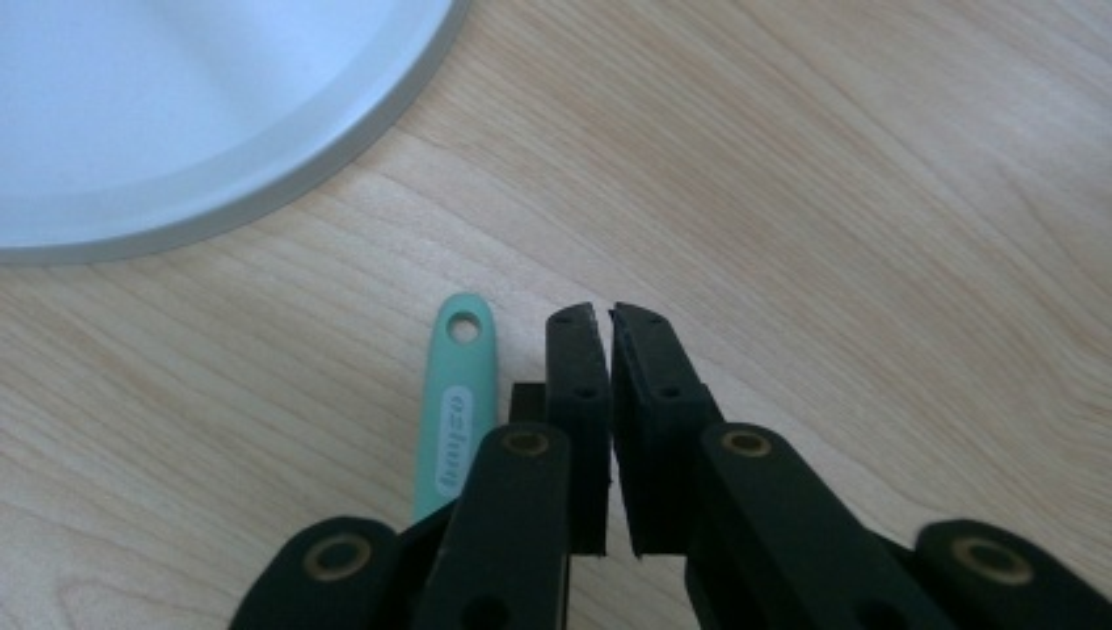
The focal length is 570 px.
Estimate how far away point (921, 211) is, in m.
0.162
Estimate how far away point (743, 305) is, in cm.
15.2
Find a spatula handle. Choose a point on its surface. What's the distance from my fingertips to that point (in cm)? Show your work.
Where the fingertips would meet: at (600, 347), depth ~ 11.2 cm
Spatula handle: at (455, 395), depth ~ 13.3 cm
Forward = object depth - fingertip depth = 13.3 - 11.2 = 2.1 cm
Right of the fingertips ~ -3.2 cm
Down from the fingertips ~ 1.2 cm
Straight-line distance = sqrt(forward**2 + right**2 + down**2) = sqrt(2.1**2 + (-3.2)**2 + 1.2**2) = 4.0 cm
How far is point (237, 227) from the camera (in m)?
0.141
